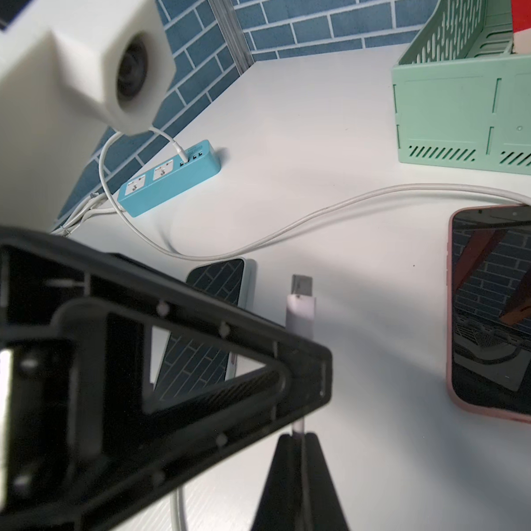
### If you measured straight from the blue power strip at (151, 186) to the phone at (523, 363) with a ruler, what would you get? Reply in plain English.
They're about 466 mm apart.

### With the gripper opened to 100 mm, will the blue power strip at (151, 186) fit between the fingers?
yep

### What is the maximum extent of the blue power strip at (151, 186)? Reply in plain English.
Maybe 160 mm.

